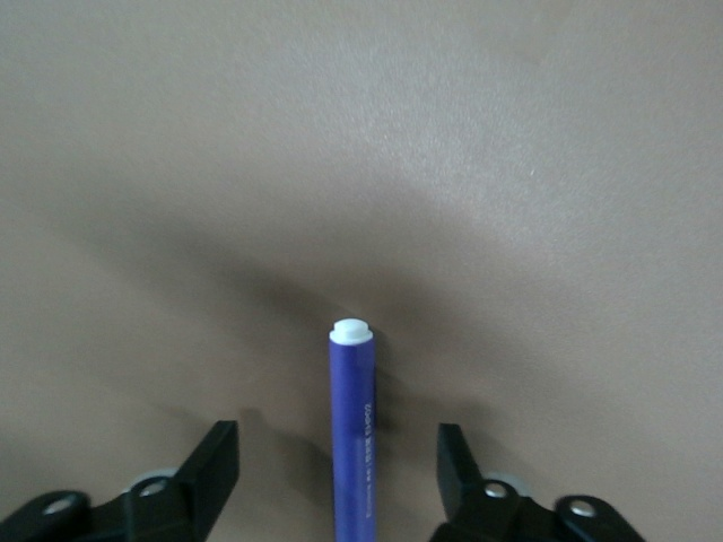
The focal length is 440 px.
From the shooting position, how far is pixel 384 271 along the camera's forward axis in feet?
0.497

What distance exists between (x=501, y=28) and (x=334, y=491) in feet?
0.550

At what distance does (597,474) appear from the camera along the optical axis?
0.160 metres

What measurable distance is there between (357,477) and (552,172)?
0.123 metres

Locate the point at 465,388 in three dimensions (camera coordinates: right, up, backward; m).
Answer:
(0.036, -0.041, -0.157)

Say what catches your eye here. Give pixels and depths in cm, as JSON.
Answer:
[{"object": "purple pen", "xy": [351, 434], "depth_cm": 15.0}]

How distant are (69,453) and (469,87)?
0.201m

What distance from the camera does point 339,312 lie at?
0.509 feet

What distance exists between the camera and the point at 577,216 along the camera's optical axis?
0.145m

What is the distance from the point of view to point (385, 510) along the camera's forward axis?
0.168 metres

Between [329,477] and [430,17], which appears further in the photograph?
[329,477]

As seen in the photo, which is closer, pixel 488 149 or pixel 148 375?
pixel 488 149

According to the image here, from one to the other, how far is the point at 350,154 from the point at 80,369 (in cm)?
12.9

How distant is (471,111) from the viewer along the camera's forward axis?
0.461 feet

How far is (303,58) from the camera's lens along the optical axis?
140mm

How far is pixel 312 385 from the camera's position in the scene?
0.527ft

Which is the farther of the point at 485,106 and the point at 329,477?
the point at 329,477

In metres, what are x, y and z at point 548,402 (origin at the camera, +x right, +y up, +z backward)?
(0.066, -0.046, -0.157)
